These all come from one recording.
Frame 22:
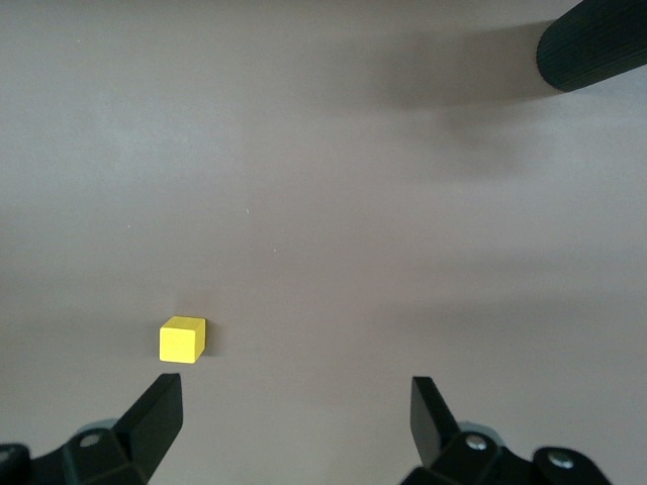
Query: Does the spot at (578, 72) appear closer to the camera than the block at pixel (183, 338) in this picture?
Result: yes
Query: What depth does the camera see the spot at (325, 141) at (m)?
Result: 0.540 m
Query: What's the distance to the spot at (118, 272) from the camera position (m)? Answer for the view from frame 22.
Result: 0.571 m
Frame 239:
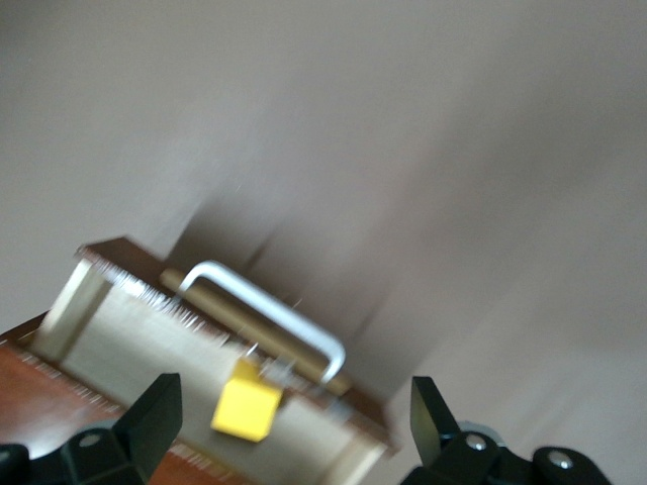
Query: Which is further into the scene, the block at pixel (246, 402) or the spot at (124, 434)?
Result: the block at pixel (246, 402)
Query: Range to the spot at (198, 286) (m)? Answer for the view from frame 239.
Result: 0.358 m
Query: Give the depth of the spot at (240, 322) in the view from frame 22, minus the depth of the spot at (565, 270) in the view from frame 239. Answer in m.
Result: 0.080 m
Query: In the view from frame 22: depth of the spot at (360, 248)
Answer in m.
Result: 0.564 m
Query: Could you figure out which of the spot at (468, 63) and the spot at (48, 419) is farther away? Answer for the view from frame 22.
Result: the spot at (48, 419)
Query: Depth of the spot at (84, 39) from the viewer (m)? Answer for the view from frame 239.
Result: 0.461 m
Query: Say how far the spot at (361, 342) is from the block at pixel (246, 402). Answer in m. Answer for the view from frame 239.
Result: 0.203 m
